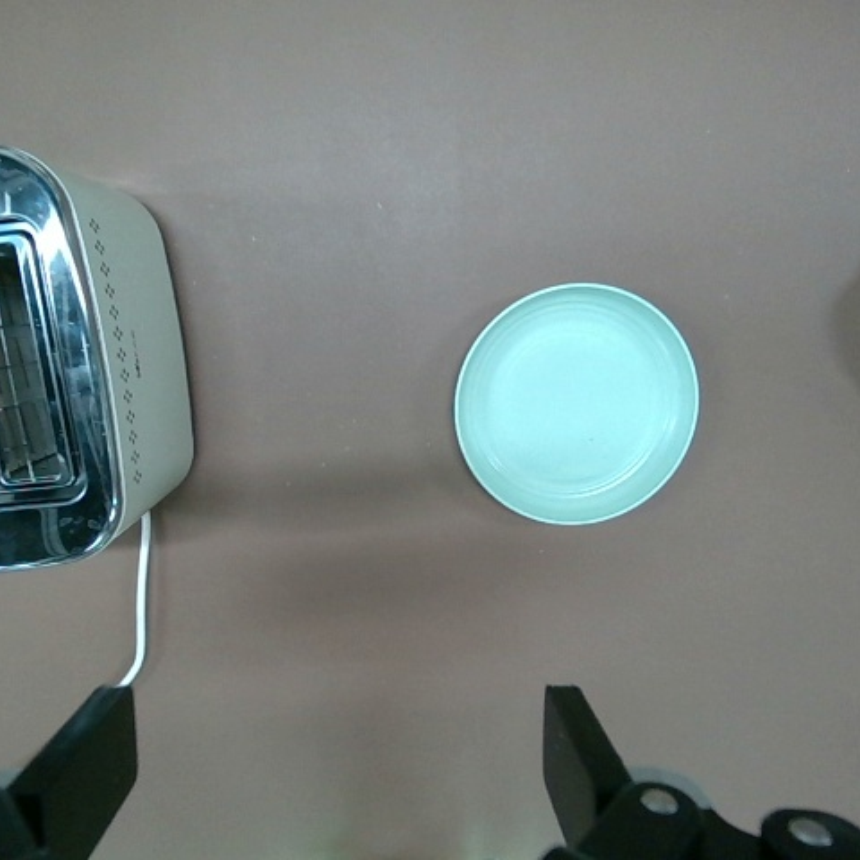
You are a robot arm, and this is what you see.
To tow the toaster located at [40, 260] closer to the centre of the photo, which side of it should the rope be tied to, left or right?
A: left B: right
Answer:
B
Suppose a check flags an error unless the toaster located at [40, 260] sits right of the gripper from the camera's view. Would the check pass?
A: yes B: no
Answer:
B
